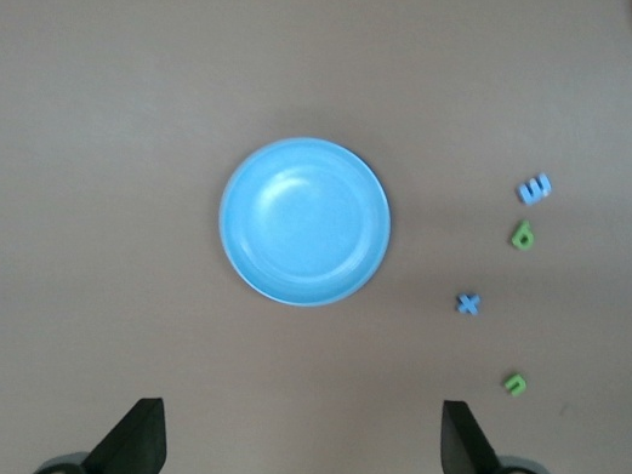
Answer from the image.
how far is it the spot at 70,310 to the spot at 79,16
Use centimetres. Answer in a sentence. The actual distance between the spot at 70,310 and the spot at 79,16 is close to 35 cm.
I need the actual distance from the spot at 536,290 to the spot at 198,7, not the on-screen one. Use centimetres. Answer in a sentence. A string stretched from the spot at 536,290 to the spot at 198,7 would measure 54 cm.
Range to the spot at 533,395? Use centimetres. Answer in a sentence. The camera is separated from the spot at 533,395 by 62 cm.
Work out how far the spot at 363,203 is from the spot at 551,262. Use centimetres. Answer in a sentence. The estimated distance from the spot at 551,262 to the spot at 363,203 is 26 cm.
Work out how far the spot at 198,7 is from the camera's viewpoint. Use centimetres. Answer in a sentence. The z-distance from the camera to the spot at 198,7 is 55 cm.
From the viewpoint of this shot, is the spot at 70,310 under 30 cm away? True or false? False.
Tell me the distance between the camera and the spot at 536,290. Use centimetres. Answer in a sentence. The spot at 536,290 has a depth from the camera of 60 cm.
